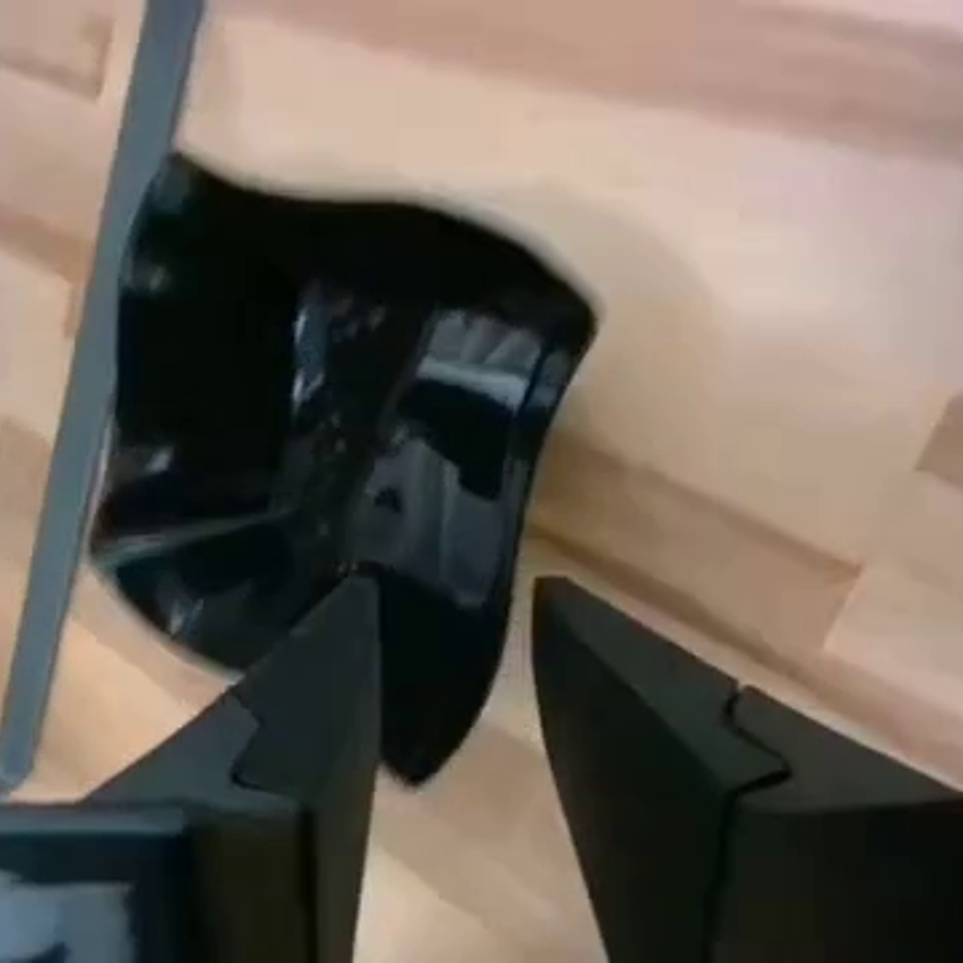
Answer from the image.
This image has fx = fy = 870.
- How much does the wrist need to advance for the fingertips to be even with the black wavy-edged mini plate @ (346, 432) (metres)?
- Approx. 0.06m.
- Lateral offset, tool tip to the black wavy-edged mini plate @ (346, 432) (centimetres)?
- Close to 2cm left.
